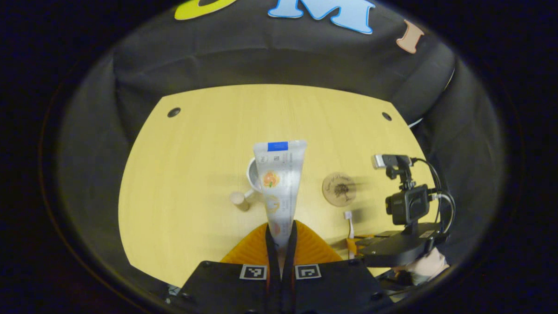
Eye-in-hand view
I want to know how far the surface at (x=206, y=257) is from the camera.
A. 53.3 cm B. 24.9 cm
B.
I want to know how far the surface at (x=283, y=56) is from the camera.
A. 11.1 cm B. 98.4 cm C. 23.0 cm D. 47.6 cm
D.
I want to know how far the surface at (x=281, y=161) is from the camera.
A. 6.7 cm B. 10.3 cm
B.
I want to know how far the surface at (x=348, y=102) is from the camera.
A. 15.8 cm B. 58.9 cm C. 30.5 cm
B.
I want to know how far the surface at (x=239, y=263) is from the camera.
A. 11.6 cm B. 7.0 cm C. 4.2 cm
B.
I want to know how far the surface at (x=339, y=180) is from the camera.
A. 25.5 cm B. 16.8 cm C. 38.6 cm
C.
